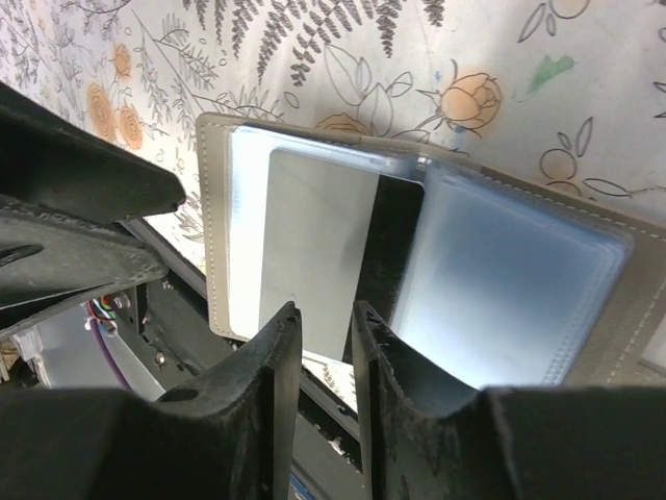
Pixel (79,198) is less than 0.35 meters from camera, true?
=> yes
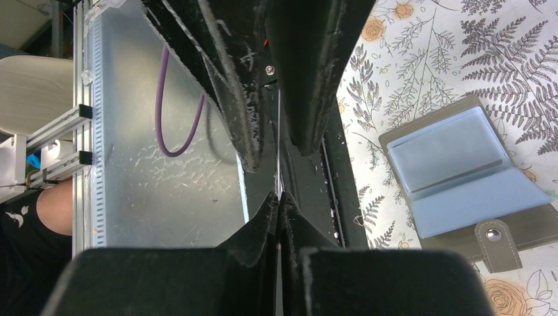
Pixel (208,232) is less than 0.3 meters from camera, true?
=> no
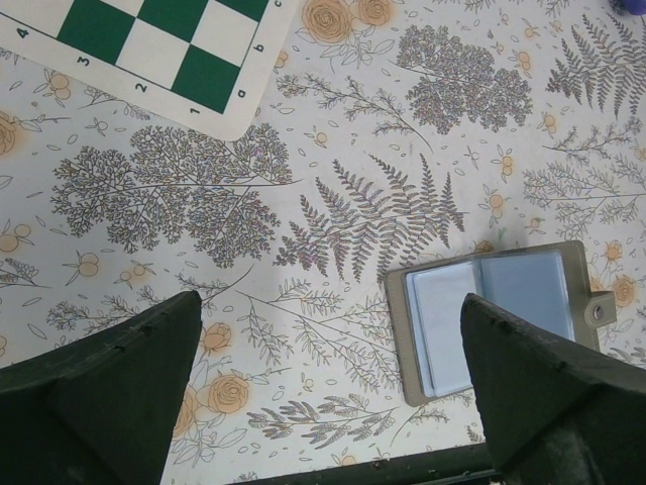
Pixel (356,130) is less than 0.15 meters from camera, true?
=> no
